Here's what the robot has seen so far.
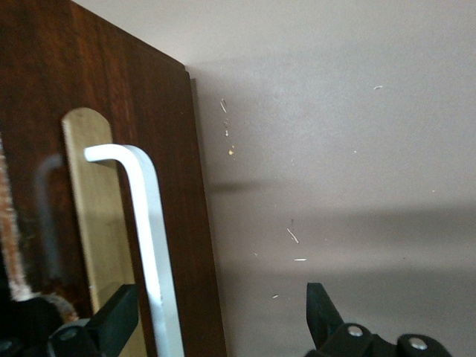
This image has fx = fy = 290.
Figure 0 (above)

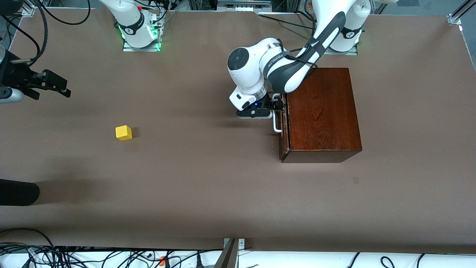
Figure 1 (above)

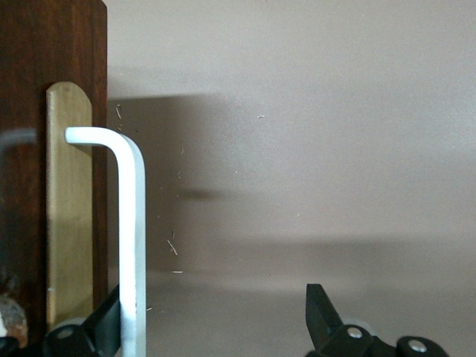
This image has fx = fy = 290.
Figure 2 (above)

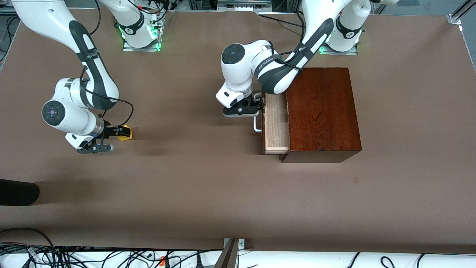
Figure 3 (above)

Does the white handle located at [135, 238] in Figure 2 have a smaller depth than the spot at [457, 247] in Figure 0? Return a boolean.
true

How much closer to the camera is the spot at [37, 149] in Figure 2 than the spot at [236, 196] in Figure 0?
162 millimetres

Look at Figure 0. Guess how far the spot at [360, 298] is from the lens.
260 millimetres

